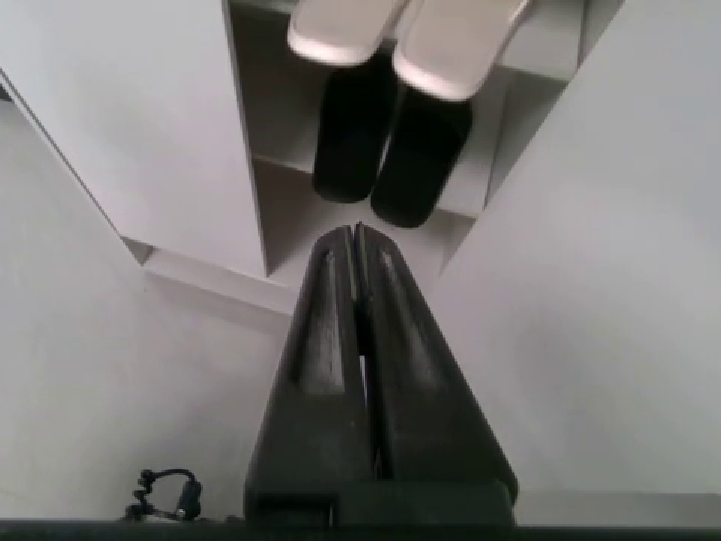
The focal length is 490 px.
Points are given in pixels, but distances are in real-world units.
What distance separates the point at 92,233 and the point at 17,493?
0.52 meters

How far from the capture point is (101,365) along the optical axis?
0.91 m

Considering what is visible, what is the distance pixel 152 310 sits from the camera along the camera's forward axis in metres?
0.95

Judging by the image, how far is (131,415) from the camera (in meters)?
0.88

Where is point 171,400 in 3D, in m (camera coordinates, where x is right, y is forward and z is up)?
(-0.356, 0.896, -0.244)

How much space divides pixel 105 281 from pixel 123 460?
356 mm

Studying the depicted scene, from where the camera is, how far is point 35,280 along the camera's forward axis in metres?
0.96

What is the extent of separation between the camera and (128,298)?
0.96 m

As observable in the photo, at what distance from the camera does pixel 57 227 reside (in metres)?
1.01

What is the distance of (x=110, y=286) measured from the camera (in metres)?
0.97

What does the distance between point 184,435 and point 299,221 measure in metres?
0.45

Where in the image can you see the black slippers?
(421, 160)

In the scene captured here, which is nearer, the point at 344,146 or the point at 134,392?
the point at 344,146

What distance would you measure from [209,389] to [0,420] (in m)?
0.39

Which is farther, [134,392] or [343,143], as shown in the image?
[134,392]

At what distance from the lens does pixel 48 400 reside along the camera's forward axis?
2.872 ft

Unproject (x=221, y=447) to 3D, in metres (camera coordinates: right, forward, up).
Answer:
(-0.255, 0.877, -0.322)
